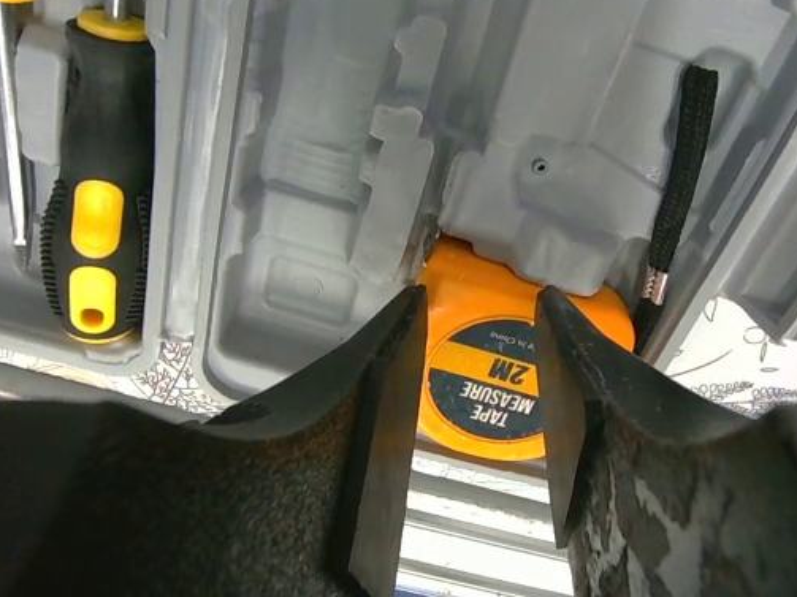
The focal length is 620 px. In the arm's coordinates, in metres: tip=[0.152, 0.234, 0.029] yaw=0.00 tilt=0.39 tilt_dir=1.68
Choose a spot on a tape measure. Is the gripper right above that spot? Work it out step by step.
Tape measure: pixel (479, 399)
Where the gripper would land: (480, 298)
Gap right in the picture ≈ -0.001 m
Gap up in the picture ≈ -0.032 m
Picture right, in the arm's axes = (cos(yaw), sin(yaw)) = (cos(0.00), sin(0.00)) = (1.000, 0.000)
Picture up, in the arm's axes = (-sin(yaw), cos(yaw)) = (0.000, 1.000)
Move = gap right × picture right + gap up × picture up = -0.001 × (1.000, 0.000) + (-0.032) × (0.000, 1.000) = (-0.001, -0.032) m
Target = tip + move = (0.152, 0.234) + (-0.001, -0.032) = (0.151, 0.202) m
Distance to move = √((-0.001)² + (-0.032)²) = 0.032 m
Lined up (within 0.02 m)? 0.032 ≥ 0.02, so no
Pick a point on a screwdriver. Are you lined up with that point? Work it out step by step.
Screwdriver: pixel (94, 228)
Where the gripper would land: (480, 298)
Gap right in the picture ≈ -0.090 m
Gap up in the picture ≈ 0.019 m
Picture right, in the arm's axes = (cos(yaw), sin(yaw)) = (cos(0.00), sin(0.00)) = (1.000, 0.000)
Picture up, in the arm's axes = (-sin(yaw), cos(yaw)) = (0.000, 1.000)
Move = gap right × picture right + gap up × picture up = -0.090 × (1.000, 0.000) + 0.019 × (0.000, 1.000) = (-0.090, 0.019) m
Target = tip + move = (0.152, 0.234) + (-0.090, 0.019) = (0.062, 0.253) m
Distance to move = √((-0.090)² + 0.019²) = 0.092 m
Lined up (within 0.02 m)? 0.092 ≥ 0.02, so no
